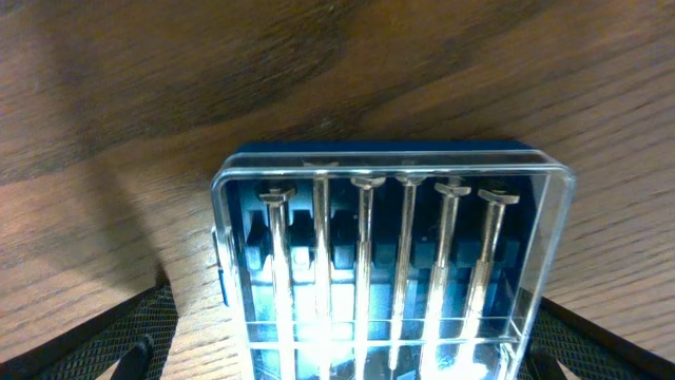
Let me know the depth of the spot at pixel <594, 151>. Tell me briefly.
The camera is separated from the spot at pixel <594, 151> by 8 centimetres.
What's the camera depth reading for the spot at pixel <425, 54>? Tell me briefly.
The depth of the spot at pixel <425, 54> is 7 centimetres.
Report the depth value at the spot at pixel <505, 43>. Tell me briefly.
The camera sees the spot at pixel <505, 43> at a depth of 7 centimetres.
For this image, determine the depth of the spot at pixel <636, 262>. Tell me briefly.
The range from the camera to the spot at pixel <636, 262> is 9 centimetres.
Does the gap between the lens and the spot at pixel <212, 96> exceed 20 centimetres? Answer yes or no.
no
